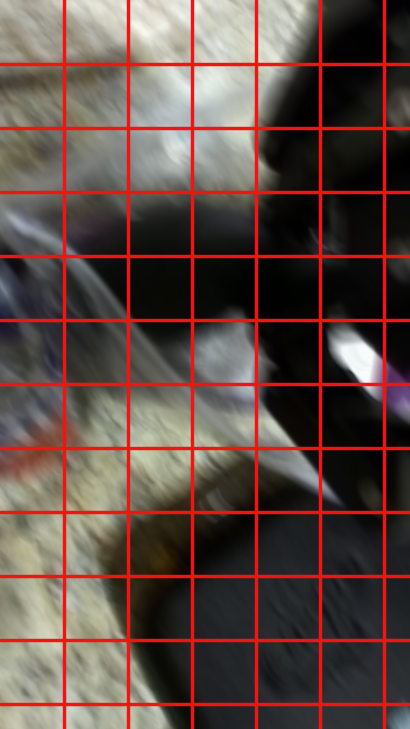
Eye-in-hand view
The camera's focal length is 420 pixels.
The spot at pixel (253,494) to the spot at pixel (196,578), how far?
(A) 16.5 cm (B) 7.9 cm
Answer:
(B) 7.9 cm
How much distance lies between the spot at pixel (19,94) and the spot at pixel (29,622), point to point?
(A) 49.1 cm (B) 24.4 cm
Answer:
(B) 24.4 cm
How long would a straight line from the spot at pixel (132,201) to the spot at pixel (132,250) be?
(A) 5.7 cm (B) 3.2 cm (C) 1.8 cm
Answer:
(A) 5.7 cm
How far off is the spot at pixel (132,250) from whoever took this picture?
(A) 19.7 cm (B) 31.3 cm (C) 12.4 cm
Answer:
(C) 12.4 cm
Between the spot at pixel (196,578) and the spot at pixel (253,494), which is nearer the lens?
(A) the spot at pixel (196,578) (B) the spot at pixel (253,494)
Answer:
(A) the spot at pixel (196,578)
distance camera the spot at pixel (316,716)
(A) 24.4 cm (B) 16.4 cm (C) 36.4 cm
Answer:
(B) 16.4 cm
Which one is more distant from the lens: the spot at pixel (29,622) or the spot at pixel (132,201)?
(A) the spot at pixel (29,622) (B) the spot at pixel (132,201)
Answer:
(A) the spot at pixel (29,622)
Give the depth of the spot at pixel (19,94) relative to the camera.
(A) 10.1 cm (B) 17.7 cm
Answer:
(B) 17.7 cm
